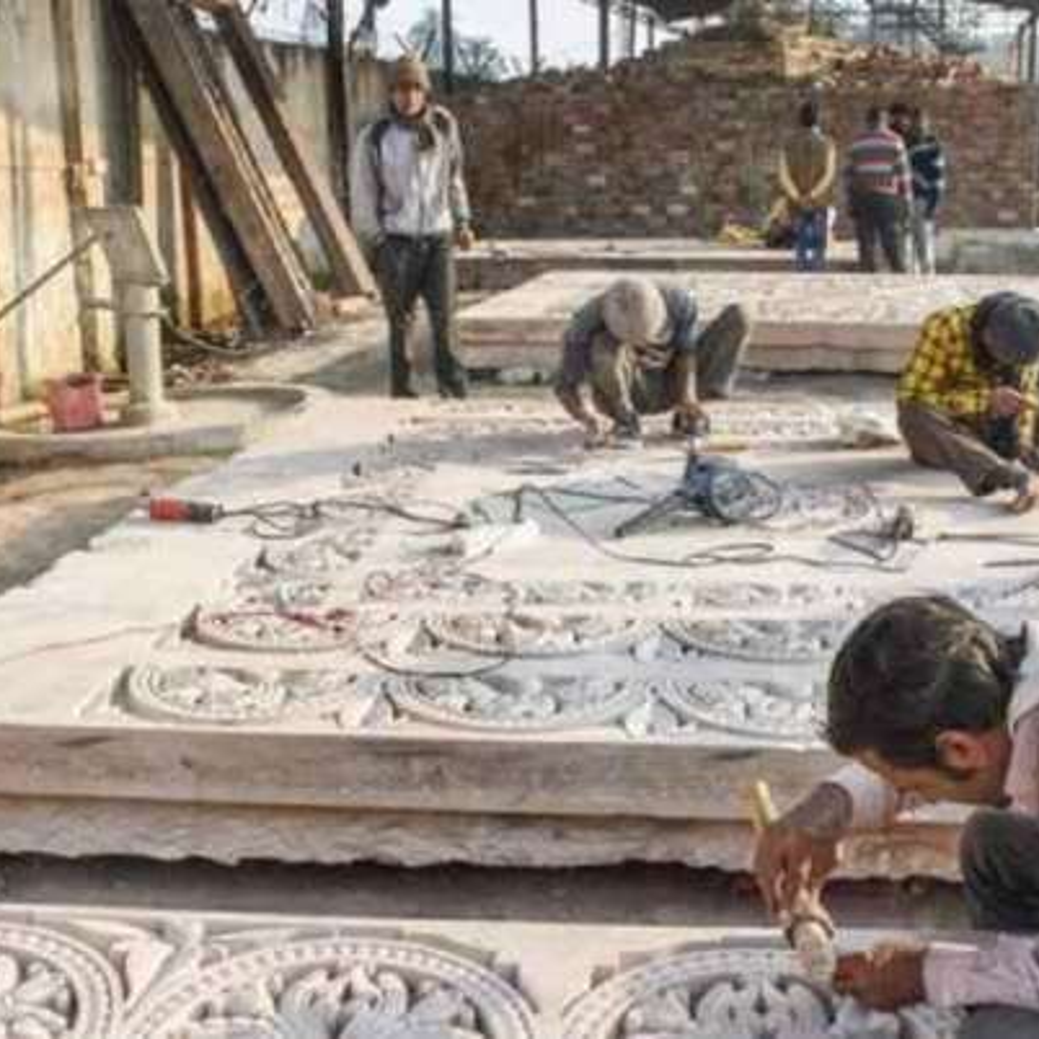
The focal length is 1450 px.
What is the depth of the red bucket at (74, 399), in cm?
673.4
